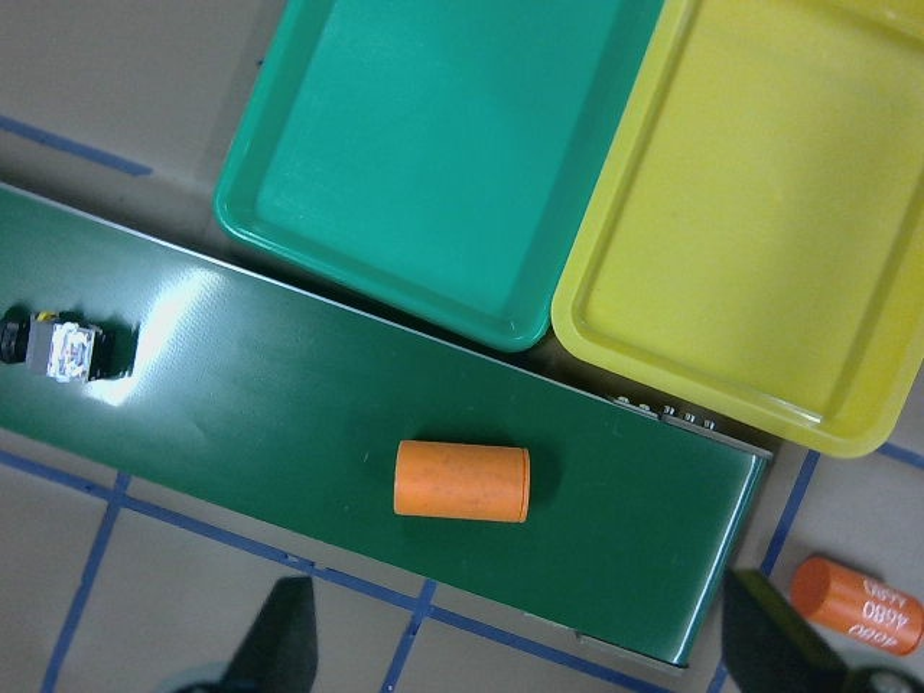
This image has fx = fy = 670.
which is deeper the cylinder near <443, 480> or the yellow tray near <742, 277>
Tell me briefly.
That's the yellow tray.
need width of the cylinder near <443, 480>
Report lengths in mm. Tell me briefly.
The cylinder near <443, 480>: about 45mm.
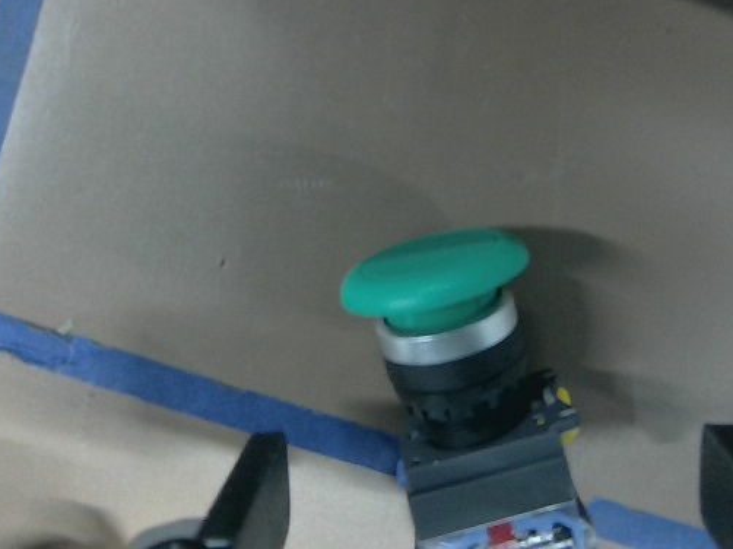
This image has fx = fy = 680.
need width of the green button
Report lengths in mm. Tell me briefly.
The green button: about 20mm.
